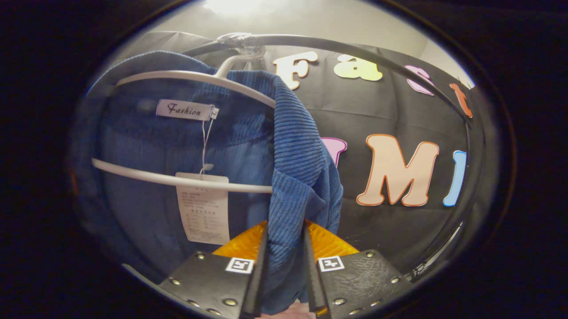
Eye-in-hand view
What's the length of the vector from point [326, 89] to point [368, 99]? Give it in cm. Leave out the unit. 19.4
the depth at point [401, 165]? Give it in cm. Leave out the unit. 38.7
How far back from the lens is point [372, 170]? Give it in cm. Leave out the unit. 43.4
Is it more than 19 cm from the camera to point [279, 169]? No.
